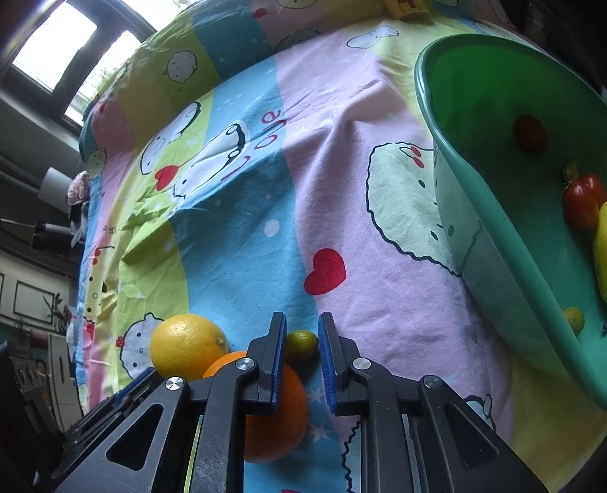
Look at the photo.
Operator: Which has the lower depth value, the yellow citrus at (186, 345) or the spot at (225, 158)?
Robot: yellow citrus at (186, 345)
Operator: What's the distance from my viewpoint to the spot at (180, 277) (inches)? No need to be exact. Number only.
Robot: 8
